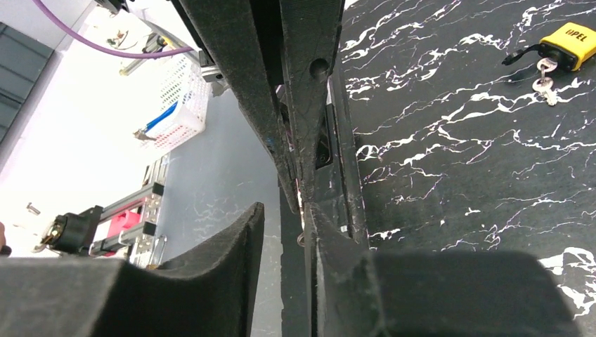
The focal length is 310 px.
[request] Where, right or left, would the lock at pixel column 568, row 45 be in a top-bottom flipped copy of the picture?
[reply] right
[request] Suppose a robot must pull the lock, not push it, so it lines up with the image centre. Which side of the lock should the gripper hold, left or right?
[reply] left
